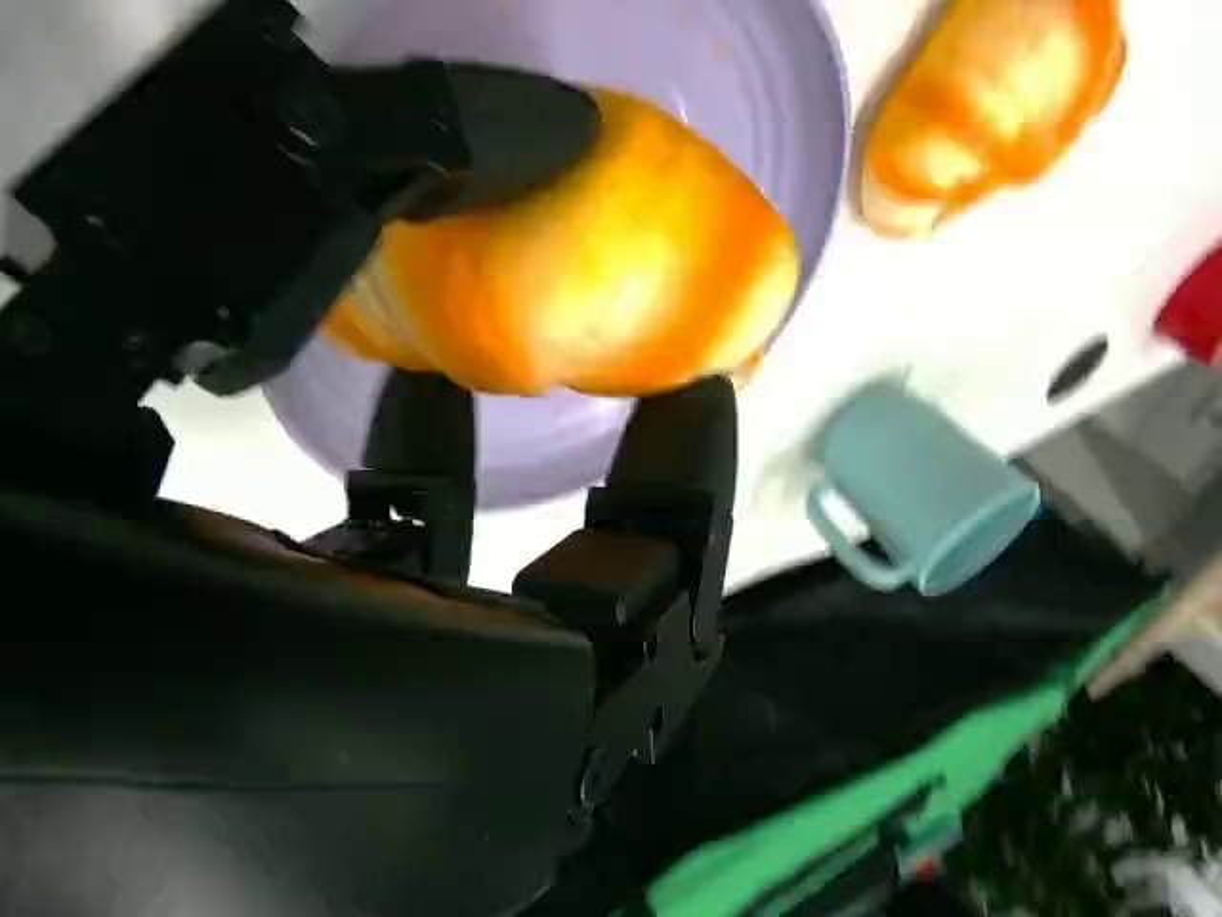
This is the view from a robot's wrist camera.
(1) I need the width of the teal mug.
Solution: 11 centimeters
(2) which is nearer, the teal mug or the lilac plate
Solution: The lilac plate
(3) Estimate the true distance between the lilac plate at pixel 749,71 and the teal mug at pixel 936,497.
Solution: 22 centimeters
